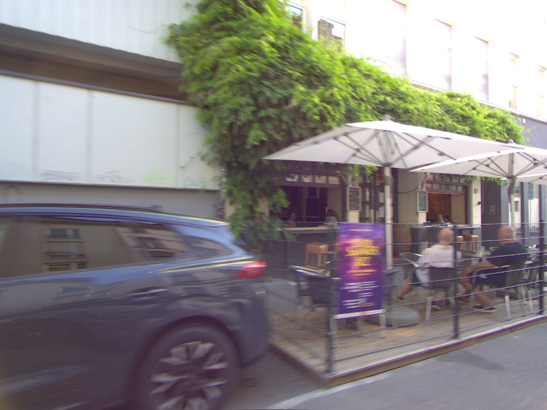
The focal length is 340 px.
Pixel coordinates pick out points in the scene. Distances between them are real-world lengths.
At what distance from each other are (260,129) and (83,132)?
3.01m

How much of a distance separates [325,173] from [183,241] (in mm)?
6453

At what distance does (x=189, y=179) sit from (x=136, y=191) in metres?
0.99

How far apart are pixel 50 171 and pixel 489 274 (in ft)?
22.5

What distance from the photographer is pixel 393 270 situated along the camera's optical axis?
821cm

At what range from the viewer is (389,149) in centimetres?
546

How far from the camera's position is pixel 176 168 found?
6.46 metres

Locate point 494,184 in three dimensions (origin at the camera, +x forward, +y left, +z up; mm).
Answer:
(12402, -8177, 729)

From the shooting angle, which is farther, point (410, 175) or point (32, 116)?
point (410, 175)

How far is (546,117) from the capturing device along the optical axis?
1410cm

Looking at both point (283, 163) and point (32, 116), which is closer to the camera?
point (32, 116)

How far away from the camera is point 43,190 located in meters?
5.57

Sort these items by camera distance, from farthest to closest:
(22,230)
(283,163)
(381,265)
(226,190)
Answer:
1. (381,265)
2. (283,163)
3. (226,190)
4. (22,230)

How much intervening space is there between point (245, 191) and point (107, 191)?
2.60m

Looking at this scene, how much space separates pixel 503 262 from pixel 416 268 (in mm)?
1126

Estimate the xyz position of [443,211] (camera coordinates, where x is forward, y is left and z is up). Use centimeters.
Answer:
(1244, -631, -24)

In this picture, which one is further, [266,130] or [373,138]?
[266,130]

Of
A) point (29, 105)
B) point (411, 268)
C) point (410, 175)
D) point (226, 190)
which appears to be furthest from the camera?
point (410, 175)

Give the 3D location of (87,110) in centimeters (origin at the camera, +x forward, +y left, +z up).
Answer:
(571, 314, 153)

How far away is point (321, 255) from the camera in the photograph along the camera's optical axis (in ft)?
25.8

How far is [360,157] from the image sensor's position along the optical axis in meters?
5.56

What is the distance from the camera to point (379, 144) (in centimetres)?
534

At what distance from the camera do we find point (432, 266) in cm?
448
